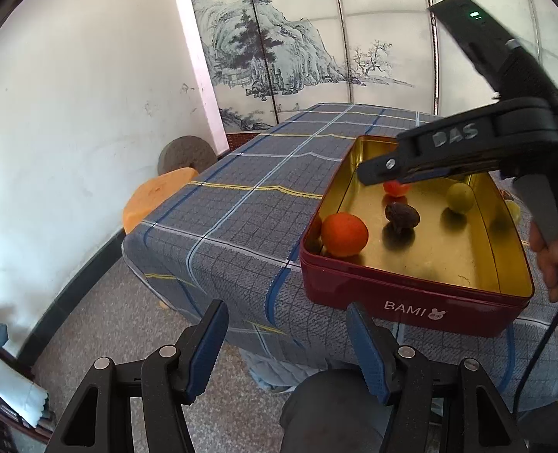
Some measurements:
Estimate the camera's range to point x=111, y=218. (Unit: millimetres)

1224 mm

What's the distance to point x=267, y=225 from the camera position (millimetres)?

258 mm

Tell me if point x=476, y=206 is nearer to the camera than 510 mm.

yes

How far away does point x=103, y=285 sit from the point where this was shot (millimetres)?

1123 mm

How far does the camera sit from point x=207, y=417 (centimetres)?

56.6 cm

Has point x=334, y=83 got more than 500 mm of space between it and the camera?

yes

